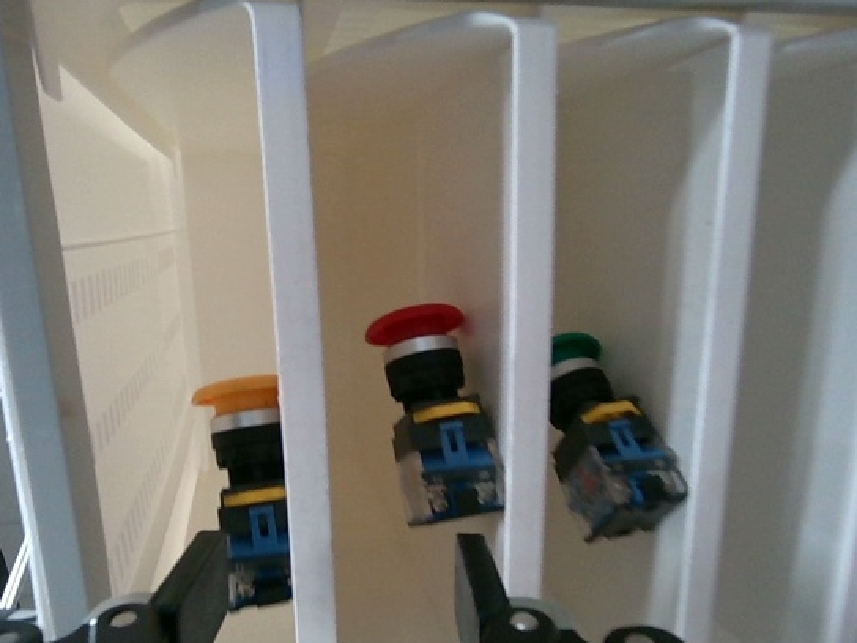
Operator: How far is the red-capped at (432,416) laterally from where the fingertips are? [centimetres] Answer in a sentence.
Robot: Seen from the wrist camera, the red-capped at (432,416) is offset from the fingertips by 2.9 centimeters right.
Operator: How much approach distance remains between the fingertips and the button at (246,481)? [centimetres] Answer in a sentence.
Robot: Along the tool axis, the button at (246,481) sits beyond the tool tip by 4.9 centimeters.
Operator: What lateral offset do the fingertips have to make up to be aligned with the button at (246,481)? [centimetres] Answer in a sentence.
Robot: Compared with the fingertips, the button at (246,481) sits off to the side by 3.5 centimeters left.
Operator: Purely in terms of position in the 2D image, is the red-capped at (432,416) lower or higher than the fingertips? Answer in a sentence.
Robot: In the 2D image, the red-capped at (432,416) appears higher than the fingertips.
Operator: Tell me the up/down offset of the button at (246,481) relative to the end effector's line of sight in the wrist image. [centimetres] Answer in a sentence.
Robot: The gripper's vertical error to the button at (246,481), expressed in its own frame, is 1.3 centimeters up.
